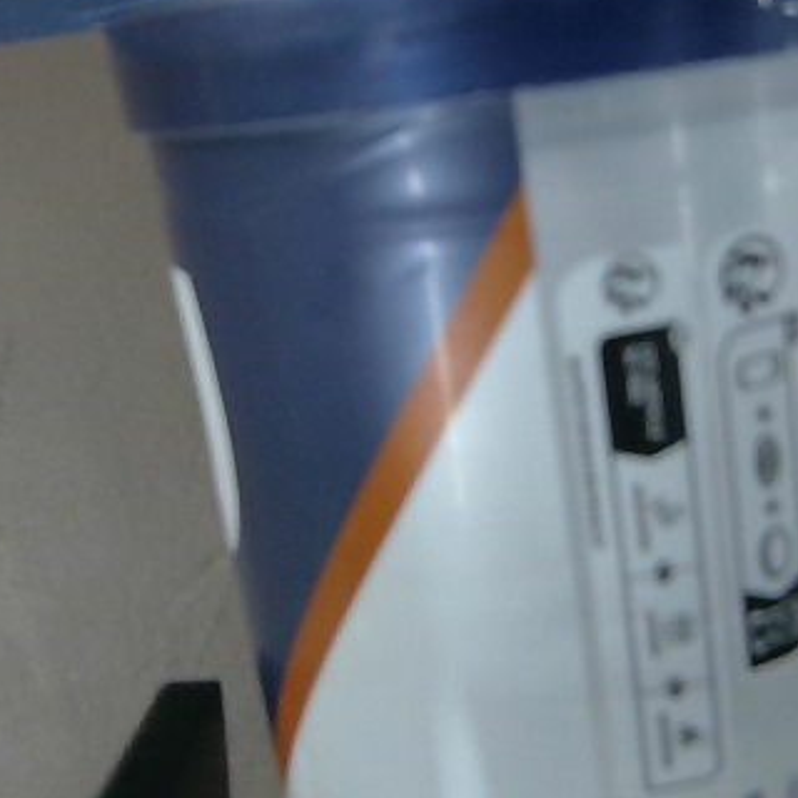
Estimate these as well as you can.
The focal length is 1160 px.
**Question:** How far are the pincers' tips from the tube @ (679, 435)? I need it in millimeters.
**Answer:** Distance is 86 millimeters.

